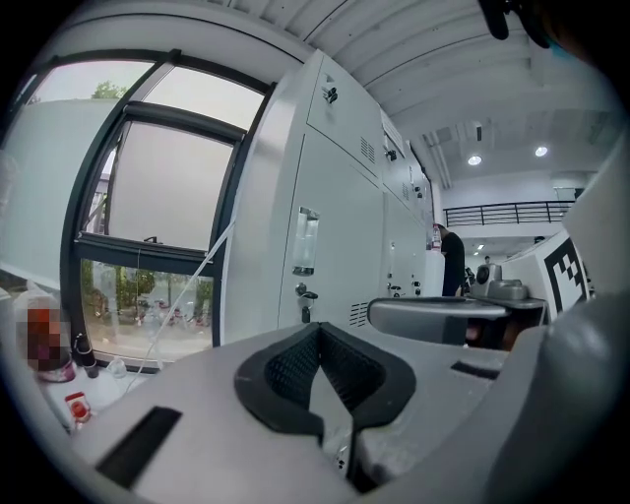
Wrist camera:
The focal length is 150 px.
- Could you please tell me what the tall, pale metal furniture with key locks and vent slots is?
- Metal lockers
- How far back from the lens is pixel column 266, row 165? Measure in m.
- Judging by eye, pixel column 266, row 165 is 0.282m from the camera.
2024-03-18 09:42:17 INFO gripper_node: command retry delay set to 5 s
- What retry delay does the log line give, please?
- 5 s
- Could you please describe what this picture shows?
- A fisheye view from a gripper shows tall pale metal lockers beside a large dark-framed window, with a person in dark clothing standing in the background of a bright indoor space.
